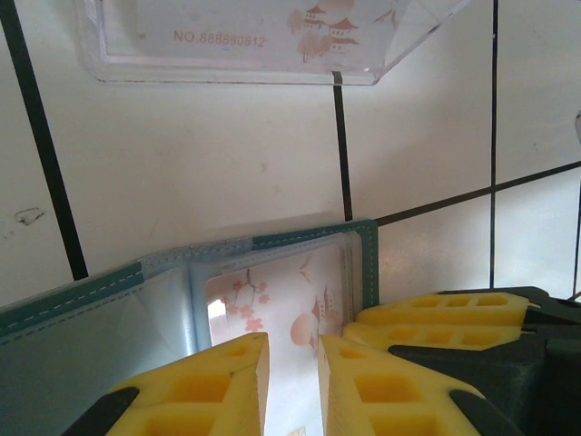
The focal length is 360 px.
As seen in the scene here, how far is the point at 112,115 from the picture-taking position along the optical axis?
0.104 metres

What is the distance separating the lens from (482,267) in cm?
20.3

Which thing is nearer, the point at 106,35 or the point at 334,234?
the point at 106,35

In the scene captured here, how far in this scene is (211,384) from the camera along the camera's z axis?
71mm

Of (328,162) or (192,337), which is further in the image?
(328,162)

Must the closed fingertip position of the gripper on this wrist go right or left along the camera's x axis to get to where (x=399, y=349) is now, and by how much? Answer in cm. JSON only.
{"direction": "right", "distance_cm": 3.2}

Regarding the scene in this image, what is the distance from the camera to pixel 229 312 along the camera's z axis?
0.120m

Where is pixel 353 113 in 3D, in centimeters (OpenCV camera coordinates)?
(2.6, -4.3, 14.5)

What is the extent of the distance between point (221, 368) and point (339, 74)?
114 mm

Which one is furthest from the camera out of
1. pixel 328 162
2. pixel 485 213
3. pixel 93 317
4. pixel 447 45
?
pixel 485 213

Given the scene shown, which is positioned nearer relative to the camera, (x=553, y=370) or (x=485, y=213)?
(x=553, y=370)

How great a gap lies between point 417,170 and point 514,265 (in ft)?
0.354

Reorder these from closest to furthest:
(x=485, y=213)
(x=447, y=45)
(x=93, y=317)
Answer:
(x=93, y=317) → (x=447, y=45) → (x=485, y=213)

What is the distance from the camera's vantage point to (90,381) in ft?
0.353

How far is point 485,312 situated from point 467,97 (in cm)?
10.9

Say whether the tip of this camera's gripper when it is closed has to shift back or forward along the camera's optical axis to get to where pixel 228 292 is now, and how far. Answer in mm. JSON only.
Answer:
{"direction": "forward", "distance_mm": 26}

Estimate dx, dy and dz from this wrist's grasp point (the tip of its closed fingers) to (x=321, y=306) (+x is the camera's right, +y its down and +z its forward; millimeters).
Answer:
(12, 0, 49)

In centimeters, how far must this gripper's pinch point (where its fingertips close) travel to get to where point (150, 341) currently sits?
5.0

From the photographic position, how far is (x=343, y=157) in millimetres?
146

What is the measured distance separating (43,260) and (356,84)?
4.90 inches

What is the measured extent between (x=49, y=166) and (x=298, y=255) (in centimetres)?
8.3

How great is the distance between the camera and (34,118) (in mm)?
96

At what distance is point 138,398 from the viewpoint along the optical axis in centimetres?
6.1

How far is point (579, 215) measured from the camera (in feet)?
0.820

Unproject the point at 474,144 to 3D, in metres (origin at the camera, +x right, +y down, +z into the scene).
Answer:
(0.095, -0.039, 0.183)

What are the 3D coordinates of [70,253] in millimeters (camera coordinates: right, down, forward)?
(-64, 10, 104)

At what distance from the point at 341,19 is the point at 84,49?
0.262ft
